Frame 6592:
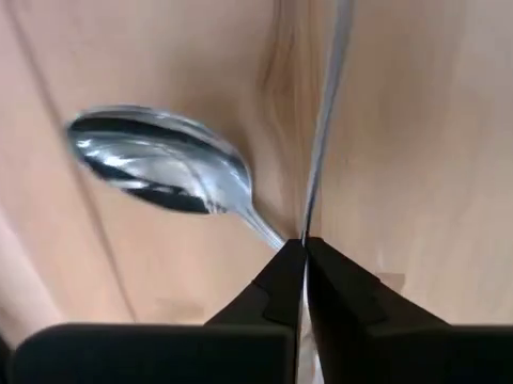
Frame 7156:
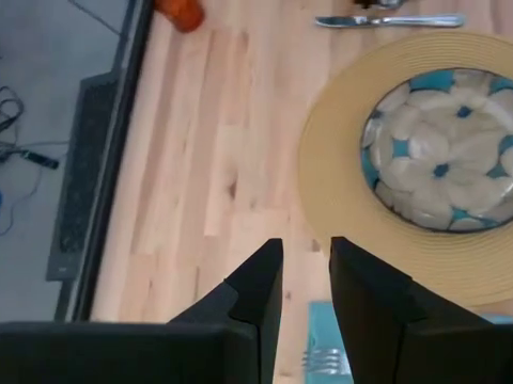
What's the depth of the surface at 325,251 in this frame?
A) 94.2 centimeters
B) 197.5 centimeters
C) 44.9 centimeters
C
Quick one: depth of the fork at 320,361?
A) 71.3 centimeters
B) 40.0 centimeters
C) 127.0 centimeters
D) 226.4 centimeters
B
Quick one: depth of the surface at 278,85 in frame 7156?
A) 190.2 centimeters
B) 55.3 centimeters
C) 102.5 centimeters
B
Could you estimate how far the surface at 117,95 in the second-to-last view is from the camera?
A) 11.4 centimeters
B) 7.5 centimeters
A
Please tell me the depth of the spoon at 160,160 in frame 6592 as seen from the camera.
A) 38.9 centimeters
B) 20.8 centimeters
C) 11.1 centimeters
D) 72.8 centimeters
C
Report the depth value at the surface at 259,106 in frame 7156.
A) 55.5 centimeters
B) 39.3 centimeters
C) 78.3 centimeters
A
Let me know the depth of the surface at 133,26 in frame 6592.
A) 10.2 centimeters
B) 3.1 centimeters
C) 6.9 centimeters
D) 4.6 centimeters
A
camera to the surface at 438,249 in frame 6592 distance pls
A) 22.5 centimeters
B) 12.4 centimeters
B
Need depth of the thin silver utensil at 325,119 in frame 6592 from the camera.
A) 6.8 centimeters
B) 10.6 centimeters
B
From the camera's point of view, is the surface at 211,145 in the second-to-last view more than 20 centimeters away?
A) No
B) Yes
A
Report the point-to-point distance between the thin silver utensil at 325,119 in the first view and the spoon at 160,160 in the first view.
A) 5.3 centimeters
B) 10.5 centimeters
A
